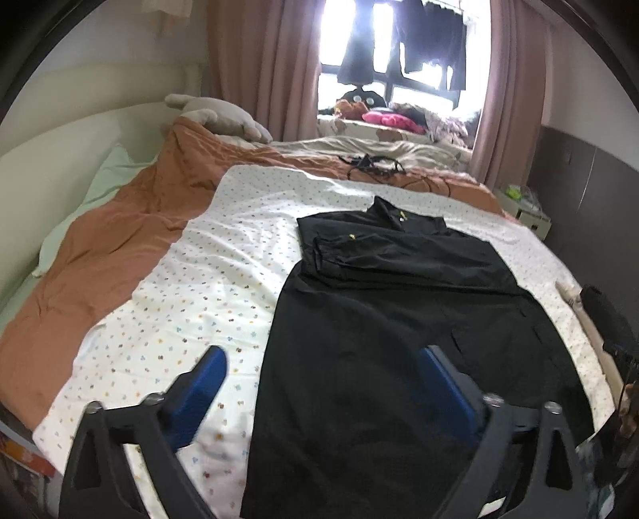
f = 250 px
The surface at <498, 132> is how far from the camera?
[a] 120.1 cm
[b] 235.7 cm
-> a
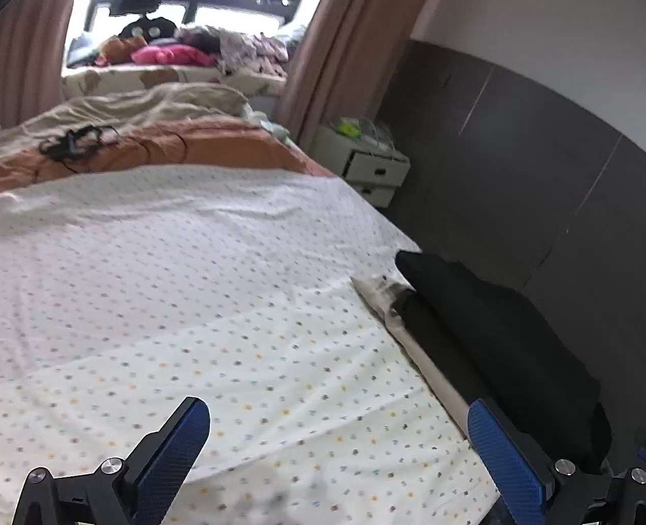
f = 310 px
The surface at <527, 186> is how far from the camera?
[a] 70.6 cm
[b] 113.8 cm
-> b
